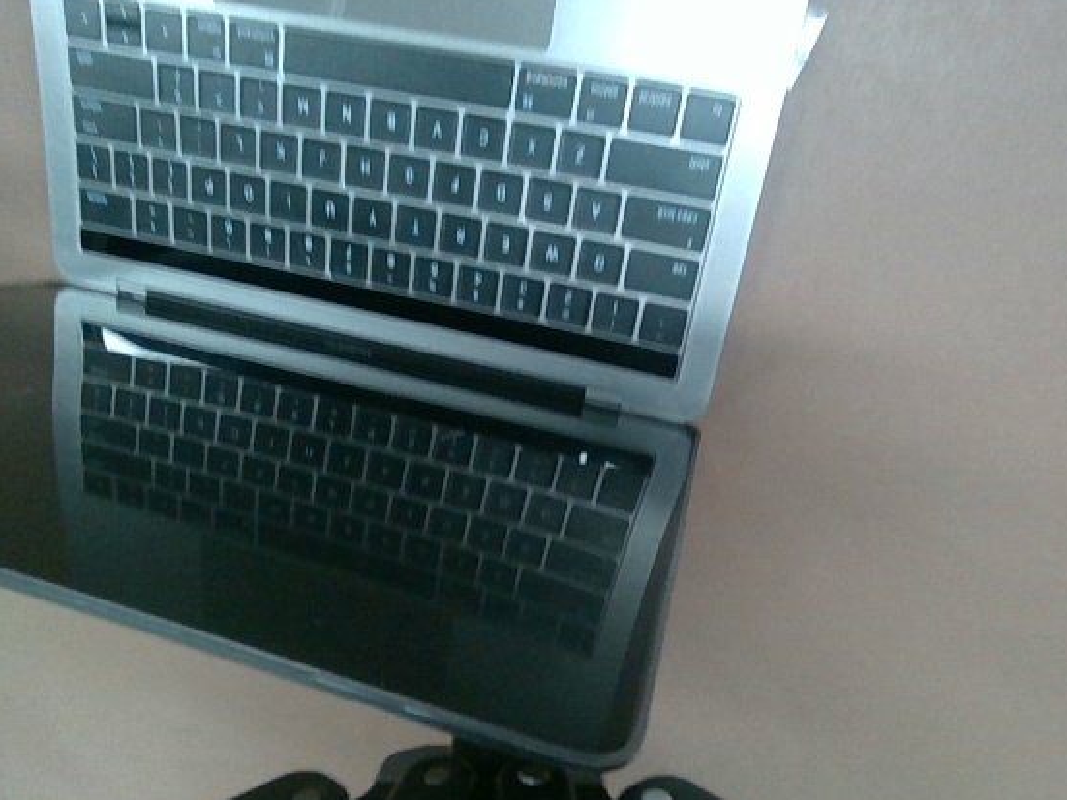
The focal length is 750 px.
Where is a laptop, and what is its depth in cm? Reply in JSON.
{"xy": [401, 241], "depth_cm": 29.9}
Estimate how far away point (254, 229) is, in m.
0.313
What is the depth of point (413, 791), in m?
0.113
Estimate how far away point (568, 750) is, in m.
0.119
